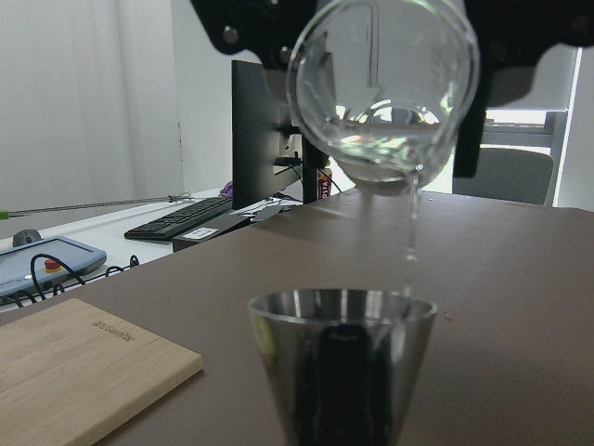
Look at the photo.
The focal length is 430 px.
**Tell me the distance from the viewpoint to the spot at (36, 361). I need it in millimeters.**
440 mm from the camera.

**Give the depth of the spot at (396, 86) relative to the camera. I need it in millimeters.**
206 mm.

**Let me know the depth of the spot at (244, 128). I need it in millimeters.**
Approximately 944 mm.

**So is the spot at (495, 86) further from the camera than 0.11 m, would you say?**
Yes.

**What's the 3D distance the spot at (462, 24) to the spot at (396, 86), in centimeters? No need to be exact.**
About 4 cm, straight-line.

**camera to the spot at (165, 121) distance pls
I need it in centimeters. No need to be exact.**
The depth is 236 cm.

